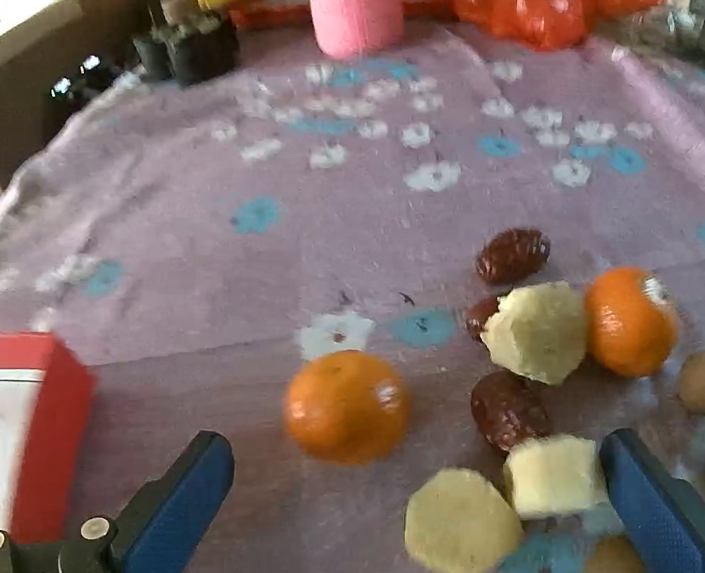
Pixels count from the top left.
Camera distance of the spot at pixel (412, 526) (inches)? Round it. Roughly 4 inches from the viewpoint.
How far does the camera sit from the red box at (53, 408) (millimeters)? Somewhere near 123 millimeters.
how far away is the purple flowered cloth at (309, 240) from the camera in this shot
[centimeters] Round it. Estimated at 19 centimeters.
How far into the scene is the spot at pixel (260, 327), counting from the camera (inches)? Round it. Around 6 inches.
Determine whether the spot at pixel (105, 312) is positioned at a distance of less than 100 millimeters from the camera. no
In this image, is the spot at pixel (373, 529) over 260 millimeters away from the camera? no
